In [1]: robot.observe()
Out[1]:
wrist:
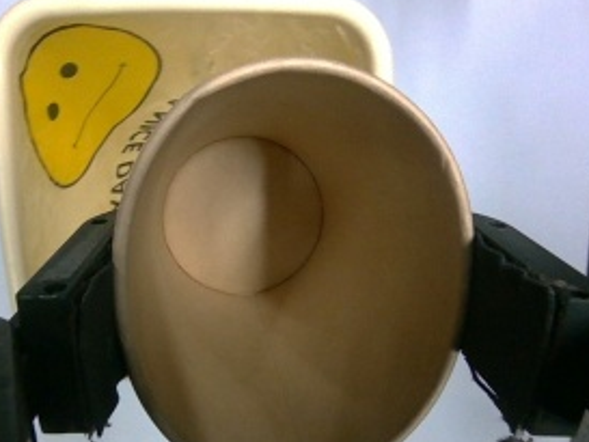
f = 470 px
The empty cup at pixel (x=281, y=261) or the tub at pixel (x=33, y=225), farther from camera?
the tub
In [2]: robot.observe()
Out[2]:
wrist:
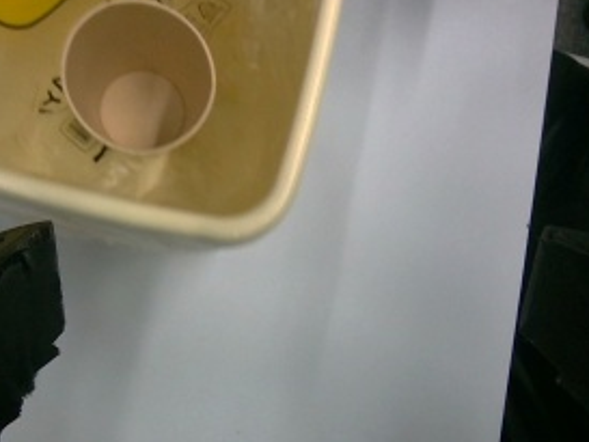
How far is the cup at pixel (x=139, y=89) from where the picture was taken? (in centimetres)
approximately 28.6cm
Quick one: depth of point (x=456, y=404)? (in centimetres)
approximately 32.4cm
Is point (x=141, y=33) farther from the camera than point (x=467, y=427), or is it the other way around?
point (x=467, y=427)
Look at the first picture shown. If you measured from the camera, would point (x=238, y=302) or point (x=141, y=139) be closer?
point (x=238, y=302)
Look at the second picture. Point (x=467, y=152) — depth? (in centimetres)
approximately 35.2cm
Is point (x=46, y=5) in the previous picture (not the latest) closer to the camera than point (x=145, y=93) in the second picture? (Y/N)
Y
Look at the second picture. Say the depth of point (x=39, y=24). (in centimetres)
approximately 22.7cm
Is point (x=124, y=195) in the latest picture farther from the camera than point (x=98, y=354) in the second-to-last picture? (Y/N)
Y
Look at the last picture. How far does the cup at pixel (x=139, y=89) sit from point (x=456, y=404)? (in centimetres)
approximately 29.3cm
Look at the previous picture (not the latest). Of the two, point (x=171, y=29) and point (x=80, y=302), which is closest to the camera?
point (x=80, y=302)
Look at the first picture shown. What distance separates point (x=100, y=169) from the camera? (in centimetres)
approximately 25.0cm
